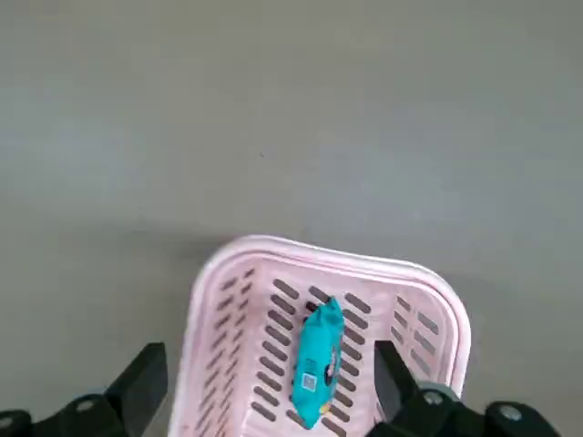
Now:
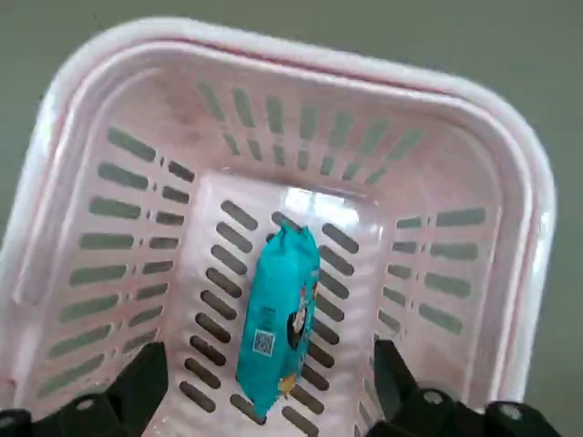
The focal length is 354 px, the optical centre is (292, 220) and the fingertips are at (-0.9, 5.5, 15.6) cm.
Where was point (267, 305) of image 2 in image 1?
[310, 358]
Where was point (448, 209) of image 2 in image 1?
[423, 313]
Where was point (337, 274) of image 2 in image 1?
[356, 328]
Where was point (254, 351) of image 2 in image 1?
[303, 387]
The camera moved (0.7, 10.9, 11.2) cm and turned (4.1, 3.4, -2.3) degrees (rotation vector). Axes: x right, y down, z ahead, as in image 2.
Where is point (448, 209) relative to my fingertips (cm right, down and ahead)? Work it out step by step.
Match in image 1: (423, 313)
Lens distortion: small
Without the rotation = (423, 313) rotated by (-4.1, -3.4, 2.3) degrees = (398, 343)
Disparity in y = 343 - 209 = 134 px
Pixels from centre = 343 - 220 = 123 px
Depth = (focal length * move down - pixels from centre * move ahead) / disparity = (354 * 10.9 - 123 * 11.2) / 134 = (3858.6 - 1377.6) / 134 = 2481 / 134 = 18.5 cm
Right of the camera = (x - centre x) * depth / focal length = (448 - 292) * 18.5 / 354 = 8.2 cm
Down from the camera = (y - centre y) * depth / focal length = (209 - 220) * 18.5 / 354 = -0.6 cm
Offset = (right, down, depth) - fingertips = (8.2, -0.6, 18.5) - (-0.9, 5.5, 15.6) = (9.1, -6.1, 2.9) cm
Between the fingers? no
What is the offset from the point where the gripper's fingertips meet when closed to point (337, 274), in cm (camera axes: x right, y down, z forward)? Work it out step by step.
Match in image 1: (356, 328)
Lens distortion: small
Without the rotation = (356, 328) rotated by (-4.1, -3.4, 2.3) degrees = (331, 357)
Disparity in y = 357 - 274 = 83 px
Pixels from centre = 357 - 220 = 137 px
Depth = (focal length * move down - pixels from centre * move ahead) / disparity = (354 * 10.9 - 137 * 11.2) / 83 = (3858.6 - 1534.4) / 83 = 2324.2 / 83 = 28.0 cm
Right of the camera = (x - centre x) * depth / focal length = (337 - 292) * 28.0 / 354 = 3.6 cm
Down from the camera = (y - centre y) * depth / focal length = (274 - 220) * 28.0 / 354 = 4.3 cm
Offset = (right, down, depth) - fingertips = (3.6, 4.3, 28.0) - (-0.9, 5.5, 15.6) = (4.5, -1.2, 12.4) cm
Between the fingers? no
